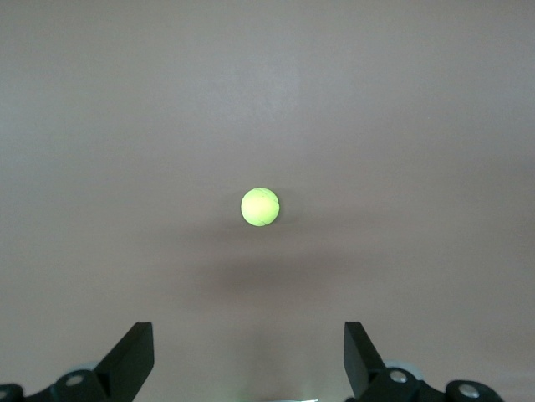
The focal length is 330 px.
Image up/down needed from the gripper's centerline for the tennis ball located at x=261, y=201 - Up
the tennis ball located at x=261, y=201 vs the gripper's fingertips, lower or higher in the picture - Higher
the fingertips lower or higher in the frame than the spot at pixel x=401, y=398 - Higher
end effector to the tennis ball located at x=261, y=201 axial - 380 millimetres
